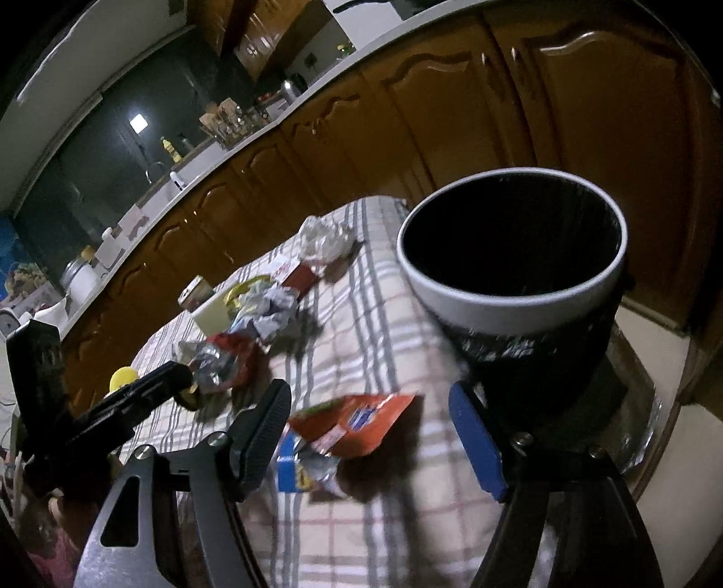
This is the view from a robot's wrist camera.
The distance from the camera to the point at (207, 175) is 114.9 centimetres.
The orange wrapper seen at (357, 423) lies at roughly 14.6 centimetres from the camera.
Measured from the camera, the closer of the point at (393, 244) and the point at (256, 416) is the point at (256, 416).
From where the picture was taken, the point at (186, 189) is about 111.2 centimetres away.
The actual distance between the point at (291, 182) and the orange wrapper seen at (357, 423) is close to 152.9 centimetres.
Of the point at (291, 182) and the point at (379, 452), the more distant from the viewpoint is the point at (291, 182).
